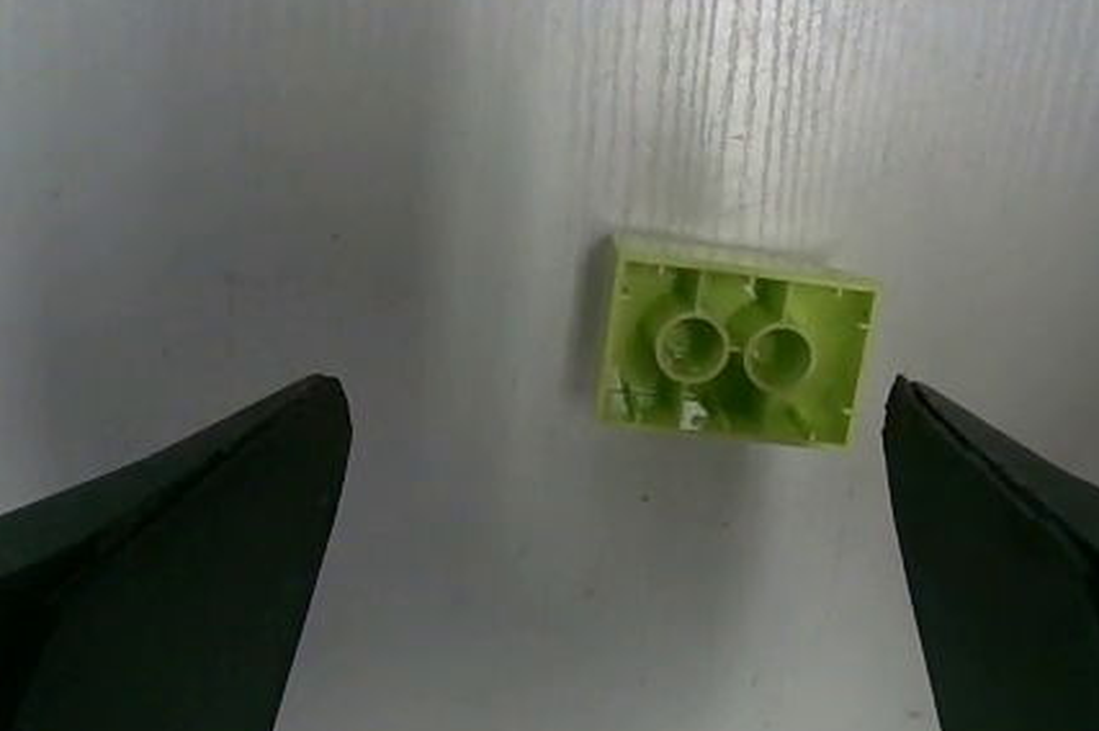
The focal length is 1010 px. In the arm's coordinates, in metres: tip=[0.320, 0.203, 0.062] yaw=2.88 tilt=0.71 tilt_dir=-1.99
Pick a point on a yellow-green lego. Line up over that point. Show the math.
Yellow-green lego: at (727, 341)
Where the gripper would land: (598, 354)
Gap right in the picture ≈ 0.022 m
Gap up in the picture ≈ 0.002 m
Picture right, in the arm's axes = (cos(yaw), sin(yaw)) = (cos(2.88), sin(2.88)) = (-0.966, 0.259)
Picture up, in the arm's axes = (-sin(yaw), cos(yaw)) = (-0.259, -0.966)
Move = gap right * picture right + gap up * picture up = 0.022 * (-0.966, 0.259) + 0.002 * (-0.259, -0.966) = (-0.022, 0.004) m
Target = tip + move = (0.320, 0.203) + (-0.022, 0.004) = (0.298, 0.207) m
Distance to move = sqrt((-0.022)^2 + 0.004^2) = 0.022 m
Lined up to begin with (within 0.02 m)? 0.022 >= 0.02, so no
